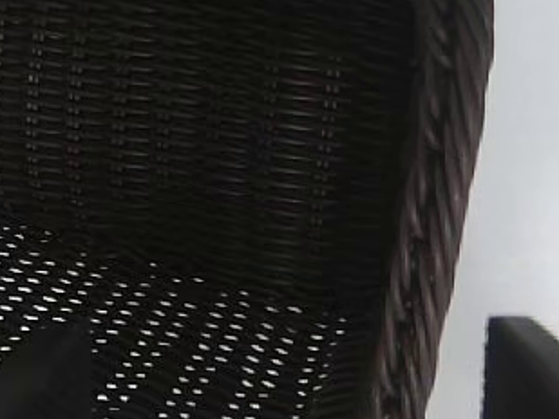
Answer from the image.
The distance between the lens and the point at <359, 239> is 33 centimetres.
From the viewpoint of this photo, the point at <552, 316> is 32 centimetres away.
In this image, the point at <15, 206> is behind the point at <237, 15> by roughly 5 centimetres.
